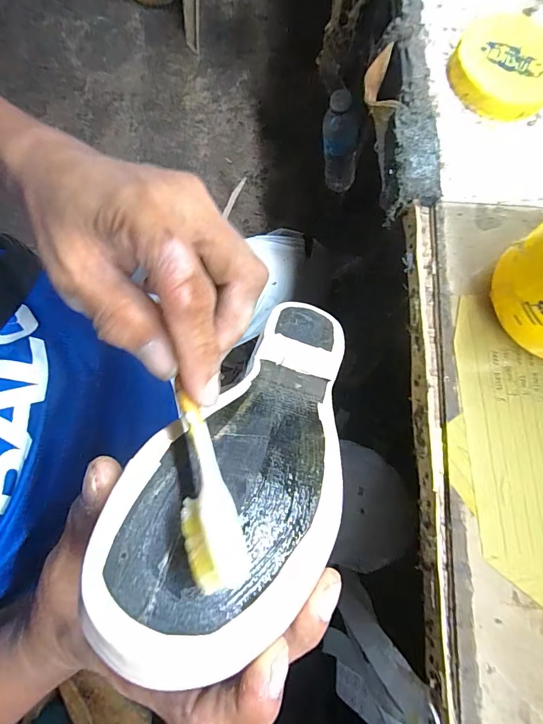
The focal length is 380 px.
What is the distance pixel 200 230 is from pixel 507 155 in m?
0.300

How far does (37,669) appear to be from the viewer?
8.66 inches

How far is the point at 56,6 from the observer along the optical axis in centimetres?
120.3

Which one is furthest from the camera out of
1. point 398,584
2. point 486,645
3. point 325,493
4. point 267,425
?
point 398,584

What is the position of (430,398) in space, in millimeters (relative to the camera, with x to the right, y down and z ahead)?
(109, 24, 262)

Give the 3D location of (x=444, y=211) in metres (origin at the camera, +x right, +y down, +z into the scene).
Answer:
(0.134, -0.117, 0.285)

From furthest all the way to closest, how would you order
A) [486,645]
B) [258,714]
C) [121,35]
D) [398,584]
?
[121,35] → [398,584] → [486,645] → [258,714]

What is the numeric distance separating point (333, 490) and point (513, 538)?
0.511 ft

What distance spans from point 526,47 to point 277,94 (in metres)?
1.001

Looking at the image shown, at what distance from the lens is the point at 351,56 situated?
541mm

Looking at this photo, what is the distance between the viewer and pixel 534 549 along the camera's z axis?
0.834 feet

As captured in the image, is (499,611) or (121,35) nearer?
(499,611)

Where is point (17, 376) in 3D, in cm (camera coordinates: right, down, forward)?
(-17.0, 0.9, 25.5)

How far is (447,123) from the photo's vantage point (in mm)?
306

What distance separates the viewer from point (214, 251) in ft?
0.559

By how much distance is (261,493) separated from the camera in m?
0.173

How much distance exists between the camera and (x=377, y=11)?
45.8cm

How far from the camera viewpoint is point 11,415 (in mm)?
256

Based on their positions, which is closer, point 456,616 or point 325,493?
point 325,493

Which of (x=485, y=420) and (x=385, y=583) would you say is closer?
(x=485, y=420)

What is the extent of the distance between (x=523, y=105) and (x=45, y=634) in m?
0.481

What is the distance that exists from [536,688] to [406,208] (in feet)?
1.069

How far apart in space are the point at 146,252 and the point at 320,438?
0.423 ft
